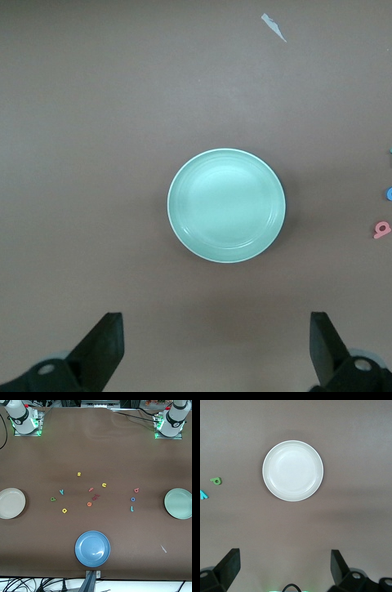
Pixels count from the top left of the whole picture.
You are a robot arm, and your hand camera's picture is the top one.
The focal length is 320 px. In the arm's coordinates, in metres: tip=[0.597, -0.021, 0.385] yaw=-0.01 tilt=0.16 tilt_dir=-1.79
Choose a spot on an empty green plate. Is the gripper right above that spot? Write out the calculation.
Empty green plate: at (226, 206)
Going straight down, the gripper lands at: (238, 180)
Gap right in the picture ≈ -0.023 m
Gap up in the picture ≈ -0.043 m
Picture right, in the arm's axes = (cos(yaw), sin(yaw)) = (cos(-0.01), sin(-0.01)) = (1.000, -0.010)
Picture up, in the arm's axes = (-sin(yaw), cos(yaw)) = (0.010, 1.000)
Move = gap right × picture right + gap up × picture up = -0.023 × (1.000, -0.010) + (-0.043) × (0.010, 1.000) = (-0.023, -0.043) m
New position = tip + move = (0.597, -0.021) + (-0.023, -0.043) = (0.574, -0.064) m
Distance to move = √((-0.023)² + (-0.043)²) = 0.049 m
Lined up (within 0.02 m)? 0.049 ≥ 0.02, so no
